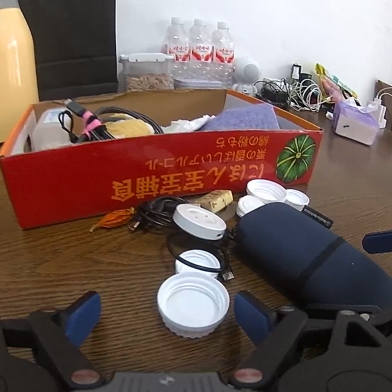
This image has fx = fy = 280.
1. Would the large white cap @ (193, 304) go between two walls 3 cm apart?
No.
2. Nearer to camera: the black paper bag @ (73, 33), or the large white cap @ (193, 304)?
The large white cap.
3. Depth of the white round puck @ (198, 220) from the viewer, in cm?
Approximately 20.2 cm.
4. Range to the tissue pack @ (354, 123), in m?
Approximately 0.492 m.
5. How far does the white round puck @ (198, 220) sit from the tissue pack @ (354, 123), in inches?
Approximately 21.3 in.
